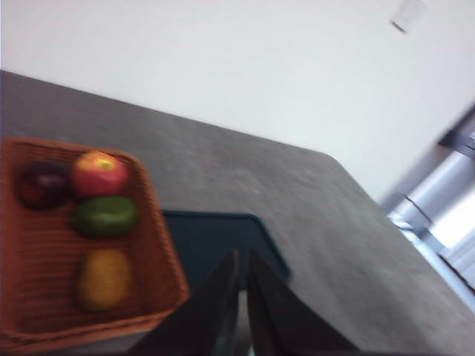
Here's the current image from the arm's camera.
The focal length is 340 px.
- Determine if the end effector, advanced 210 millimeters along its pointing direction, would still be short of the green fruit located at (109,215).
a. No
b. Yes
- b
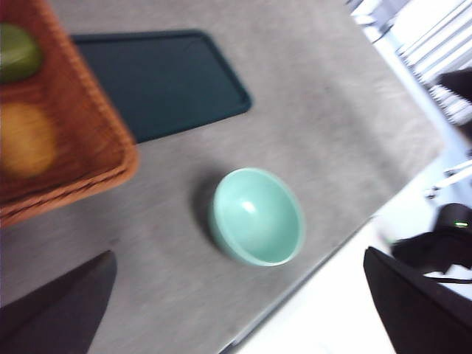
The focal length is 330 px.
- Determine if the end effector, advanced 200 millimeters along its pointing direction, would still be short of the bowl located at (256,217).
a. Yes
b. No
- a
